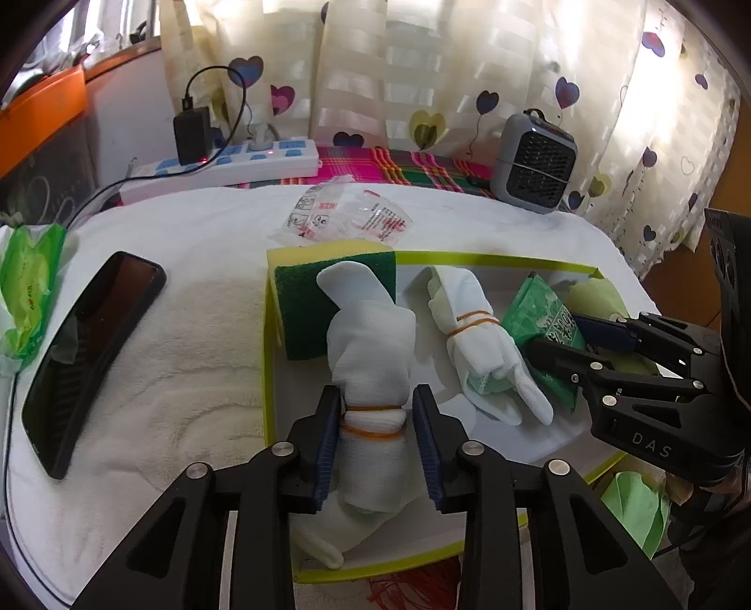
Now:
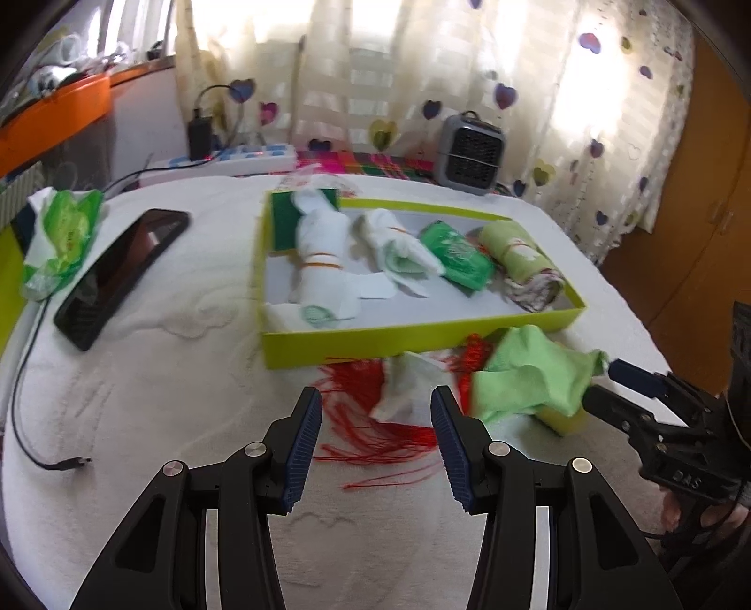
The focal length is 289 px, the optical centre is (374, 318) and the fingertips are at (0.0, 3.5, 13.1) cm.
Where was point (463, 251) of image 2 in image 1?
[563, 333]
